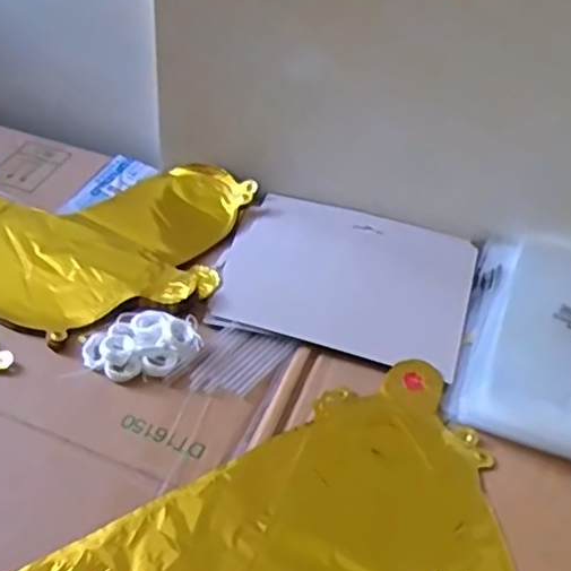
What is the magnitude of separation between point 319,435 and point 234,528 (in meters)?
0.097

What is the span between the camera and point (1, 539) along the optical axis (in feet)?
1.407

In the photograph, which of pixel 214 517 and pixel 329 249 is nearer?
pixel 214 517

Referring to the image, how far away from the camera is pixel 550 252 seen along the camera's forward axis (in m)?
0.684

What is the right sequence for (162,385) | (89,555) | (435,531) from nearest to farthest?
(89,555)
(435,531)
(162,385)

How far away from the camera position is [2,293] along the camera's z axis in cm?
59.3

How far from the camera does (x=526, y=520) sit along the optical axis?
48.9 cm

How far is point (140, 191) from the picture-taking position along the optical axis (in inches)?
28.67

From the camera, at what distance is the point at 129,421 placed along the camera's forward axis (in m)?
0.508

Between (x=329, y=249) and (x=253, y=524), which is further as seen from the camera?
(x=329, y=249)

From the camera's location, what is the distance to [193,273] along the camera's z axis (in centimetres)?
62.1

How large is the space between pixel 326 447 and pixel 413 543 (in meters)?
0.086

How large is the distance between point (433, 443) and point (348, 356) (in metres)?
0.095

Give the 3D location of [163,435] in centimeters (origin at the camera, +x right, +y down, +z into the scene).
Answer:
(-8.7, 10.7, 50.3)

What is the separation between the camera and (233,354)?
1.843 ft

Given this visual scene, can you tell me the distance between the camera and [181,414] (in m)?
0.520

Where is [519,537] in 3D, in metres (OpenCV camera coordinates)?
(0.150, 0.164, 0.479)

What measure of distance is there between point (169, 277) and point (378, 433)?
214mm

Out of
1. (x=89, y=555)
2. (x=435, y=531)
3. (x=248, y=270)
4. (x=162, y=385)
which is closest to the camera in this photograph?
(x=89, y=555)

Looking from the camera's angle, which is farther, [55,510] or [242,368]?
[242,368]

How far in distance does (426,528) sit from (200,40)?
455mm

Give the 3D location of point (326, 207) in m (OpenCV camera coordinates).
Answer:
(0.037, -0.073, 0.710)

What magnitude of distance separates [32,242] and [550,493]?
18.26 inches
